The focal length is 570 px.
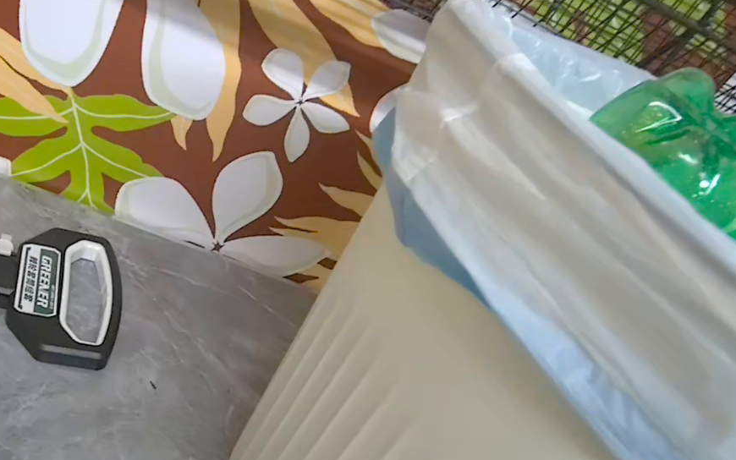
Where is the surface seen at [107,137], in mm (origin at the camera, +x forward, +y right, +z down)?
(501, -245, -84)

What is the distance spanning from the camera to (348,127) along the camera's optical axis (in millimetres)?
550

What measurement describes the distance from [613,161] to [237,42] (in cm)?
38.8

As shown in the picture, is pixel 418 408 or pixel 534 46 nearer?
pixel 418 408

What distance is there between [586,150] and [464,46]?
7.7cm

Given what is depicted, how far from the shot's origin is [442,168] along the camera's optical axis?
0.682 feet

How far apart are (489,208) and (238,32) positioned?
0.361 metres

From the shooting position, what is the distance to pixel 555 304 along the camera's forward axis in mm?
166

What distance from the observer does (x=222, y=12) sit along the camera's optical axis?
0.471 metres

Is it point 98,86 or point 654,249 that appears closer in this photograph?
point 654,249

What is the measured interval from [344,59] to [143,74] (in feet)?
0.579

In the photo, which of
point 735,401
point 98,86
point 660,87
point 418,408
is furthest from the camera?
point 98,86

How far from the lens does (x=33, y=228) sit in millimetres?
437

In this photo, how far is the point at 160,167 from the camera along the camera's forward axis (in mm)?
530

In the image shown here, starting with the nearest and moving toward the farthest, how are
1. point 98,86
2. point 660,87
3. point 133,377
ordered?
point 660,87, point 133,377, point 98,86

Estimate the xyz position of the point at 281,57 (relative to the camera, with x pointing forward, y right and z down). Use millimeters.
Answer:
(503, -78, -140)

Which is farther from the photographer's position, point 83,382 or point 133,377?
point 133,377

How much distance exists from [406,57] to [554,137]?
36.6 cm

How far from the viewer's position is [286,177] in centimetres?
56.5

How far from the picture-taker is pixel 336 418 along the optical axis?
0.256m

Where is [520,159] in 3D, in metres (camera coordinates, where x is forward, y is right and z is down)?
(0.185, 0.040, -0.018)

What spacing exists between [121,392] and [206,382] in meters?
0.073

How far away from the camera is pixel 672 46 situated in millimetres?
565
